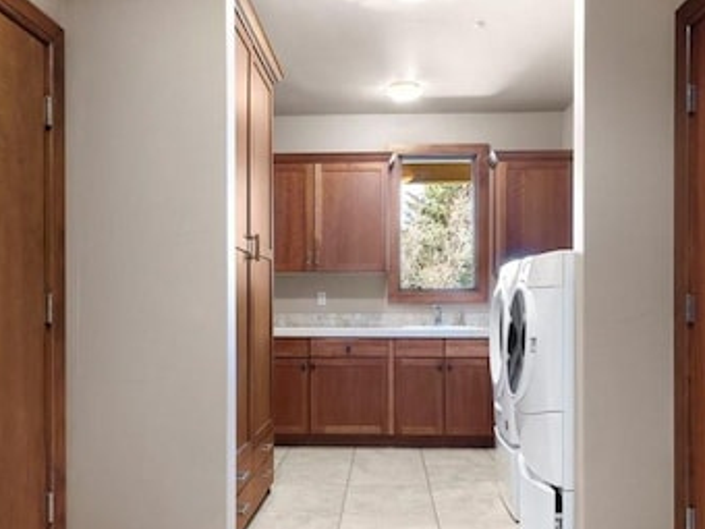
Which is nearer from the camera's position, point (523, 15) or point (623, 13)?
point (623, 13)

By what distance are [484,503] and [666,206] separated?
6.27 ft

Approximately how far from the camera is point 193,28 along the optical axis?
2379mm

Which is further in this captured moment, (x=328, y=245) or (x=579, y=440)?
(x=328, y=245)

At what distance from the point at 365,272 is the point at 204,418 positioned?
9.81ft

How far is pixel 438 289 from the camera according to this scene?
5.06 meters

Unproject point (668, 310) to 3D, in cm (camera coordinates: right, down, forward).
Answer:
(110, 16, 220)

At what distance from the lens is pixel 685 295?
2119 mm

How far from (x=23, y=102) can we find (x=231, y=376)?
1152 mm

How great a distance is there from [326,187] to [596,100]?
2.94m

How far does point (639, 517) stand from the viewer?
2163mm

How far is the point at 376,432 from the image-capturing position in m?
4.57

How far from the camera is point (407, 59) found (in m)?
4.07

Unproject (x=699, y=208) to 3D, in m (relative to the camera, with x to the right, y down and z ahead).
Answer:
(1.13, -0.18, 2.06)

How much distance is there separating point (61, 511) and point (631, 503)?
2.03 metres

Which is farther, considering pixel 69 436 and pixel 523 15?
pixel 523 15

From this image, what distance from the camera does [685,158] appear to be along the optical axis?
2.14 m

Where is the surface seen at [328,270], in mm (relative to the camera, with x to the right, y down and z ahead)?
(-186, 60, 5006)

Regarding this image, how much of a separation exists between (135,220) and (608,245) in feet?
5.57

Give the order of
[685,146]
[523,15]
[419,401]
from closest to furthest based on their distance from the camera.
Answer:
1. [685,146]
2. [523,15]
3. [419,401]

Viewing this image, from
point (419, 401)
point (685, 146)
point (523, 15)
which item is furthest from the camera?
point (419, 401)

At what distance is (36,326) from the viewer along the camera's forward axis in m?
2.15

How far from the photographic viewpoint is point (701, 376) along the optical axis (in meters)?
2.02
